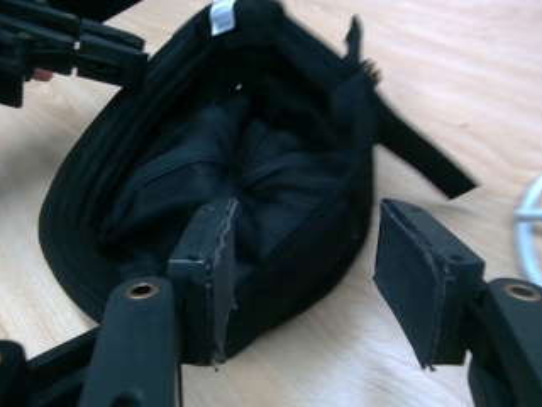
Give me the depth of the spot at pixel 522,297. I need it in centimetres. 6.4 cm
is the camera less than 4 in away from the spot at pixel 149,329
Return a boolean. true
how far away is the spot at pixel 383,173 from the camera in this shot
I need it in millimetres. 210 mm
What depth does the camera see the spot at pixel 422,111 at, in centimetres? 23.5 cm
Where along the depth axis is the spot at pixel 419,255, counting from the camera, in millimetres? 78 mm
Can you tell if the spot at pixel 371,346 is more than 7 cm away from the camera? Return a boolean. true
